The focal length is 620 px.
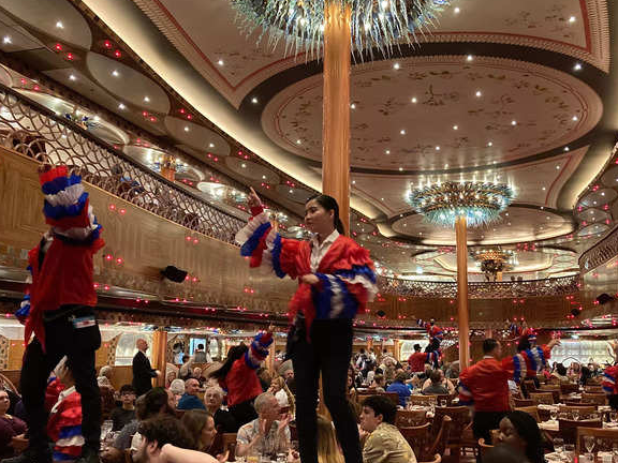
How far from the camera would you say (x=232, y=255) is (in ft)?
48.2

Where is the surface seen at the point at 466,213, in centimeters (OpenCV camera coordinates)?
(424, -48, 1669)

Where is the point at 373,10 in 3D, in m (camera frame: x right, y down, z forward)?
(0.68, -2.33, 6.53)

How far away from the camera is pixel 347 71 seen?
533cm

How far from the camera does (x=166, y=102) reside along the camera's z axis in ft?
35.8

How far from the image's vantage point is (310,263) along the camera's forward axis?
3303mm

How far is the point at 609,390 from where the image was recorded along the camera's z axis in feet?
37.2

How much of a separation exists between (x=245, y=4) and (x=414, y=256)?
20645 millimetres

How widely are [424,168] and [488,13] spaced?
23.1ft

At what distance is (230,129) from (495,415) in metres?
8.27

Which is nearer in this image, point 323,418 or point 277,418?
point 323,418

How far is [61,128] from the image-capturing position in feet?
29.7

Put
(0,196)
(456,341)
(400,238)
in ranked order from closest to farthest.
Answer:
(0,196), (400,238), (456,341)

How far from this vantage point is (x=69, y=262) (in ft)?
11.7

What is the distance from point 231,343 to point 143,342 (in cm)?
1345

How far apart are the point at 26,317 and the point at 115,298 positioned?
9707 millimetres

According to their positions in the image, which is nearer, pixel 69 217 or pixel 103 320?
pixel 69 217

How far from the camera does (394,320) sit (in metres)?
27.2

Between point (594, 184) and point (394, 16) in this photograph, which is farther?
point (594, 184)

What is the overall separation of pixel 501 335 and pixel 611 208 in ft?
40.2

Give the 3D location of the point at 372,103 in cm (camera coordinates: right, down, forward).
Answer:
(115, -231, 1115)

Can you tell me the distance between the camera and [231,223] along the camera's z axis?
1564cm

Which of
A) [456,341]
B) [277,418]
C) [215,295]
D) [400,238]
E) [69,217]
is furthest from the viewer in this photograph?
[456,341]
